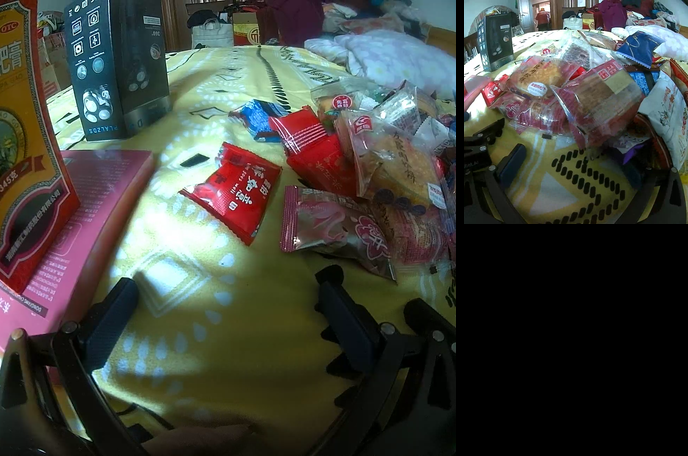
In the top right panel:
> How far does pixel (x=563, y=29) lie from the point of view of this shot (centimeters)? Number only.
129.6
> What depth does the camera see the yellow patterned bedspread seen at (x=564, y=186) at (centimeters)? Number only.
6.7
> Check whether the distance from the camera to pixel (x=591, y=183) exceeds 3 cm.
Yes
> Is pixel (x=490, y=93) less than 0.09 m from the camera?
No
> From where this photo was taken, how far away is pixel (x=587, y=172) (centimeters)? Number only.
7.7
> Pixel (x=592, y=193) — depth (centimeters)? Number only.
6.2
